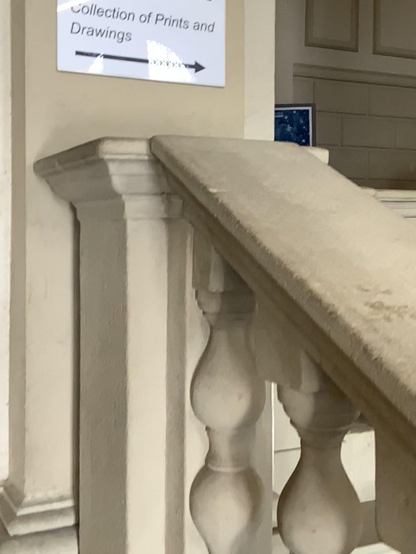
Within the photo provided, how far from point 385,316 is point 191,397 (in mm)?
567

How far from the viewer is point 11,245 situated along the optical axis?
178 cm

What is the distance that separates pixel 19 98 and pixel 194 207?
84 centimetres

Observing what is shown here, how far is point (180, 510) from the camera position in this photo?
1.35 metres

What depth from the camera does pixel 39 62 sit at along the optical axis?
1.65m

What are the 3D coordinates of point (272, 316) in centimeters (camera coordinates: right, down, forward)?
(9, 5, 103)

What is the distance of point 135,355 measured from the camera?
1.40m

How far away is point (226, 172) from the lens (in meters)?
1.11

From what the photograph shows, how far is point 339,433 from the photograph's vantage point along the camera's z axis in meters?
1.01

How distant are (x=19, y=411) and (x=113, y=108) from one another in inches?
28.8

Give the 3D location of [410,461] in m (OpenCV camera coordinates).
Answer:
(0.20, 0.19, 0.77)

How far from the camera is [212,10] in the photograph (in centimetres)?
182

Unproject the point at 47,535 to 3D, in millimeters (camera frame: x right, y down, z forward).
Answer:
(-342, 547, 1645)

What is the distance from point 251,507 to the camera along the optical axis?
152 cm

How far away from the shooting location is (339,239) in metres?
0.96

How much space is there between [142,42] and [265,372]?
0.98m

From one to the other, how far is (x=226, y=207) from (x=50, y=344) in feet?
2.68
